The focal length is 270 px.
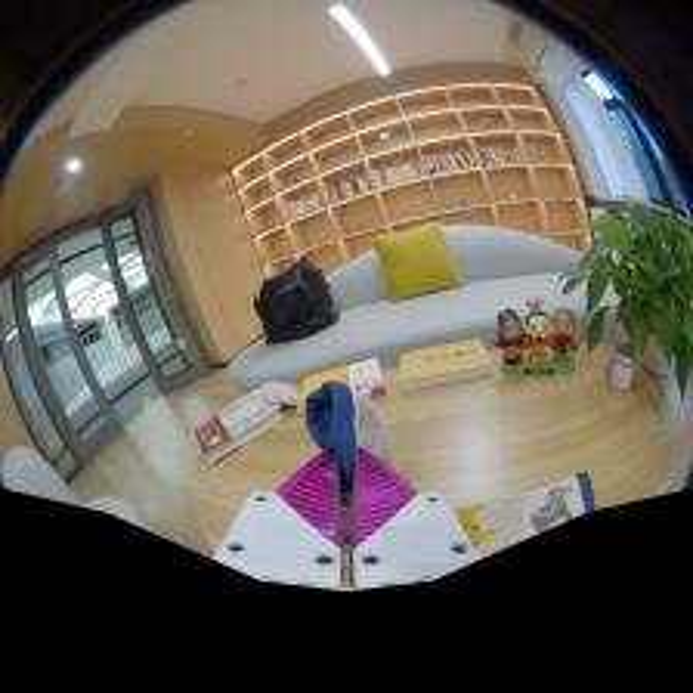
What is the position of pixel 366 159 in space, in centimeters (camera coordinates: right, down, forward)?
(19.7, -186.6, 223.8)

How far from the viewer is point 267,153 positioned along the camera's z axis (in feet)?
7.87

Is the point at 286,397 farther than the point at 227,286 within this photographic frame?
No

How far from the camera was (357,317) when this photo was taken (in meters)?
1.32

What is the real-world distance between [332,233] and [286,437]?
2771 millimetres

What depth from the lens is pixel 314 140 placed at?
2.36 metres

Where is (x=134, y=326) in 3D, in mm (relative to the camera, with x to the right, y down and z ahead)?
(-2271, -205, 2214)

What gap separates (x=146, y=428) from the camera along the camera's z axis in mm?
1851

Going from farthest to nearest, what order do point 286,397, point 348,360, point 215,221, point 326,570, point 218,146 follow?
point 215,221, point 218,146, point 348,360, point 286,397, point 326,570

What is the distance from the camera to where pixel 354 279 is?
1.51 meters

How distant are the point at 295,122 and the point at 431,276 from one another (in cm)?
244.5

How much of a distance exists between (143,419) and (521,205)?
4.50m

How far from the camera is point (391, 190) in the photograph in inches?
98.17

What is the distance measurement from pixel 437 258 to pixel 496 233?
1.387 ft

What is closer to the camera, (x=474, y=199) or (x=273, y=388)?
(x=273, y=388)

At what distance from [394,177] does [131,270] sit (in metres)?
2.98

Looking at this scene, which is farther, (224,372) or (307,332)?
(224,372)

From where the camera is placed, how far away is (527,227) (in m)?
2.21

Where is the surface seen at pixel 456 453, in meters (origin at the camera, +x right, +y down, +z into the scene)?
(0.168, 0.165, 0.369)

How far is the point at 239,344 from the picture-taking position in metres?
2.74

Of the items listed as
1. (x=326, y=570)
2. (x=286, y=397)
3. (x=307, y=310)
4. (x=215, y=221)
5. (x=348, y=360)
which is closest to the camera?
(x=326, y=570)

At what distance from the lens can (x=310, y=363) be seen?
3.373 feet

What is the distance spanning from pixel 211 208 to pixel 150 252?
2.701ft
